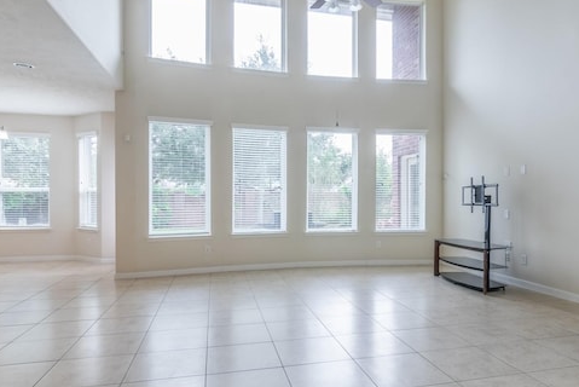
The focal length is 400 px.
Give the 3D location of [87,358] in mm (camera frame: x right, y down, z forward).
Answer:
(-1595, 1319, 3273)

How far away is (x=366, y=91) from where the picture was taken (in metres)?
7.40

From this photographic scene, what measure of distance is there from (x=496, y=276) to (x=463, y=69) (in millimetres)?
3581

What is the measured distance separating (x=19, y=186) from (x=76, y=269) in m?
2.28

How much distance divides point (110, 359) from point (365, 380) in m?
2.01

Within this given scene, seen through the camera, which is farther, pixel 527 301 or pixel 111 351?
pixel 527 301

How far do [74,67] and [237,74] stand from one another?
2.49 metres

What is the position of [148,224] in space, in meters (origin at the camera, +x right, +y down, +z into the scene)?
(-2.23, 0.50, 6.57)

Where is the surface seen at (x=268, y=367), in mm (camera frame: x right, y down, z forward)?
(-148, 1312, 2983)

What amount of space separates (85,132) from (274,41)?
4197 mm

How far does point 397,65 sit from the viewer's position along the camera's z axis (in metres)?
7.61

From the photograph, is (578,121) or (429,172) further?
(429,172)

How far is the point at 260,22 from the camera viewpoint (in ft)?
23.6

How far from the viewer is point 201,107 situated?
6.81 m

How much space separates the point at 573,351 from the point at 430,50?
19.6 feet

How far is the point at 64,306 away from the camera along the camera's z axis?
494 centimetres

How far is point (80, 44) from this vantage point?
14.8 feet

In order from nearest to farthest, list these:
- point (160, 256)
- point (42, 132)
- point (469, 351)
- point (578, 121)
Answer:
point (469, 351) → point (578, 121) → point (160, 256) → point (42, 132)

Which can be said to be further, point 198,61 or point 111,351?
point 198,61

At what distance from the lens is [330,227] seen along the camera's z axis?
7.31m

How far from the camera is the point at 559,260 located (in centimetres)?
481

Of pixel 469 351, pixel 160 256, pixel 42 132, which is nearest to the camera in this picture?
pixel 469 351

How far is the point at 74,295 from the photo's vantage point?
5476mm
